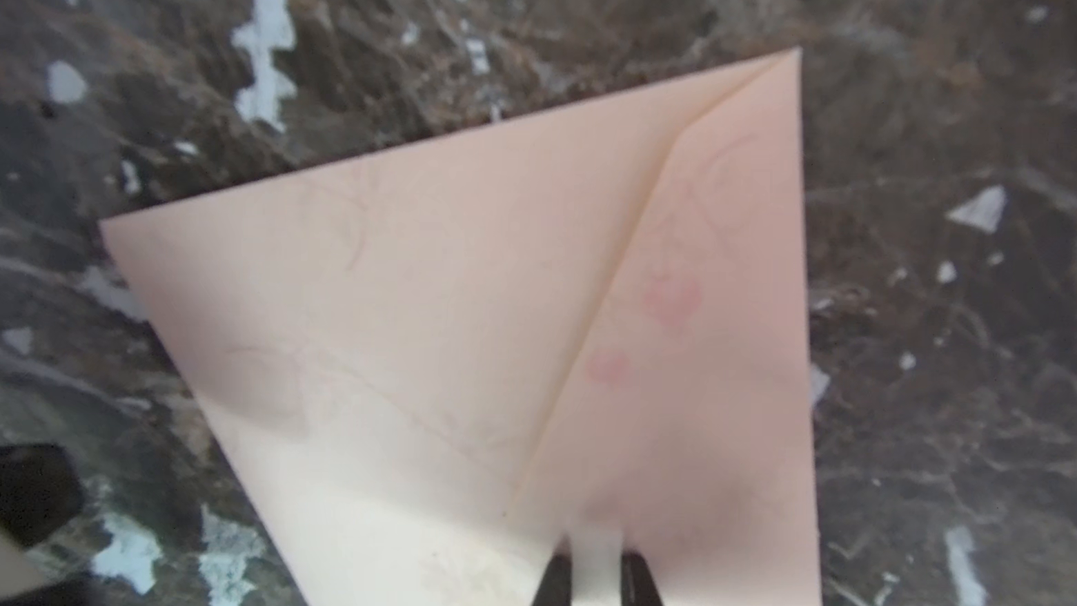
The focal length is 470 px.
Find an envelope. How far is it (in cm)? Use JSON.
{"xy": [483, 332], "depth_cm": 7.8}
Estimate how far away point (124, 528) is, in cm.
10.5
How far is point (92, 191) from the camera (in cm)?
7.6
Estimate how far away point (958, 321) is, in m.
0.072
